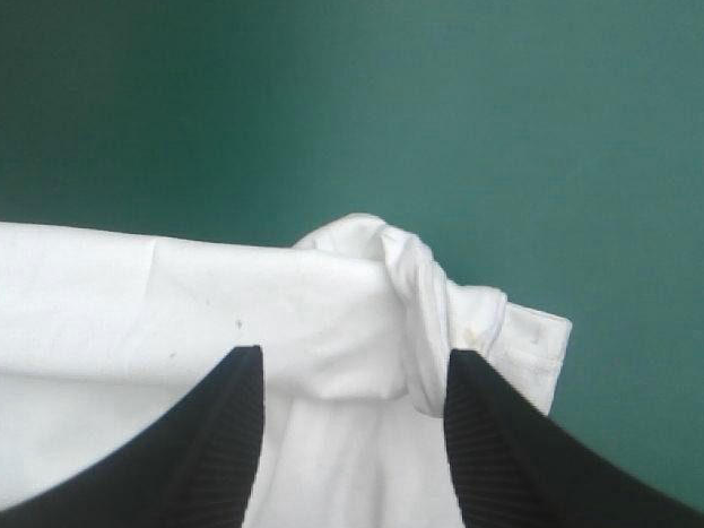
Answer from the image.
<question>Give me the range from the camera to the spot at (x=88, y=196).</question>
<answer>10.3 inches</answer>
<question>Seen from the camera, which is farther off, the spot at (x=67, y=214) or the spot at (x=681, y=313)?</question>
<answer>The spot at (x=67, y=214)</answer>
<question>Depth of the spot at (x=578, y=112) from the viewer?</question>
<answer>9.1 inches</answer>
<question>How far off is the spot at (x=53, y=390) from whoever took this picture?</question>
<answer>10.0 inches</answer>
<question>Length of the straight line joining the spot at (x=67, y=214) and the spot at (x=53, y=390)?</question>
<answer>3.2 inches</answer>
